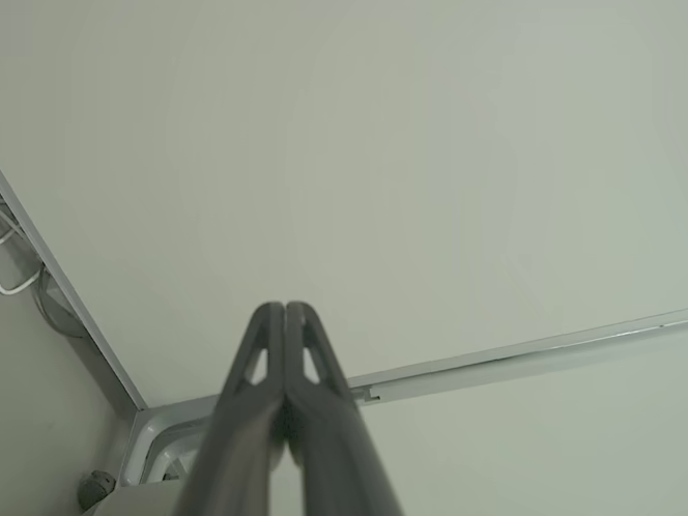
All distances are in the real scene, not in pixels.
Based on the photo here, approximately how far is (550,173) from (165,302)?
611 millimetres

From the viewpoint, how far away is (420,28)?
63.3 centimetres

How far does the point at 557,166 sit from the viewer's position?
73.3 cm

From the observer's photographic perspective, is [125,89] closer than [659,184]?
Yes

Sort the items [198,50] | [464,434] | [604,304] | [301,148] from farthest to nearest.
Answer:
[464,434]
[604,304]
[301,148]
[198,50]

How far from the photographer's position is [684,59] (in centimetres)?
67.1

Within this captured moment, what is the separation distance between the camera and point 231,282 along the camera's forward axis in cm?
79.2

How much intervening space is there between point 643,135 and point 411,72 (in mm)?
330

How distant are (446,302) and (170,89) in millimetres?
520

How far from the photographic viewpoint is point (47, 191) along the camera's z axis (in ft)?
2.279

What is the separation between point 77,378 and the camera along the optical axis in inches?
33.34

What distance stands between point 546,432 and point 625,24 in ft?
2.303

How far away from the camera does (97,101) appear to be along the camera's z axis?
2.105 feet

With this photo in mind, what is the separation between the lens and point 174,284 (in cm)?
78.7

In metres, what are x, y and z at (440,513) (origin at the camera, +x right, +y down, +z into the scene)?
(0.212, 0.557, 1.095)

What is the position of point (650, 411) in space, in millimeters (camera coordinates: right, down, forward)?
(562, 284, 958)

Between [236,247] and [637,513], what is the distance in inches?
41.09

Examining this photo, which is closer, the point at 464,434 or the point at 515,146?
the point at 515,146

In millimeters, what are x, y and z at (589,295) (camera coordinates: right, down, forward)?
(391, 61, 841)

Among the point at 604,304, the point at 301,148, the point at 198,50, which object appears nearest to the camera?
the point at 198,50

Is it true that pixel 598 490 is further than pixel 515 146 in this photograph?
Yes

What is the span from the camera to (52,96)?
63.4cm

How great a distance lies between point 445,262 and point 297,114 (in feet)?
1.043
